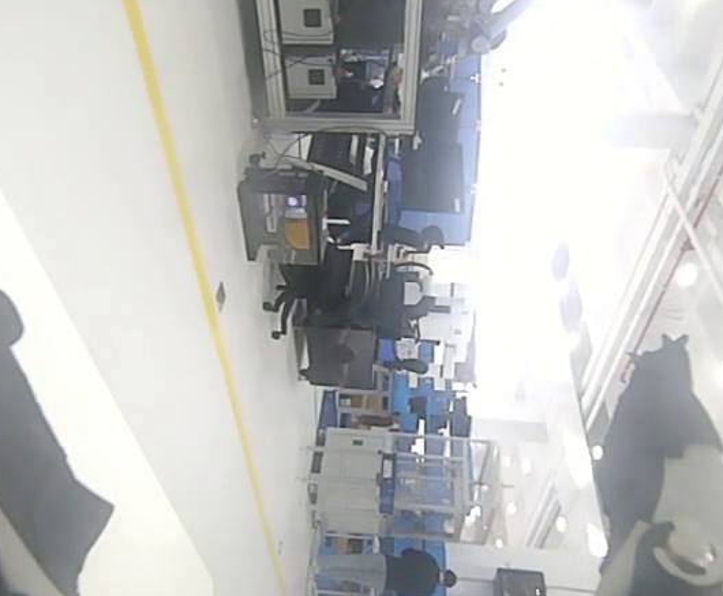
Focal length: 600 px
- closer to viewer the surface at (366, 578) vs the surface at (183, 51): the surface at (183, 51)
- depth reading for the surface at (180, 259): 2.4 m
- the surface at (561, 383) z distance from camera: 6.8 m
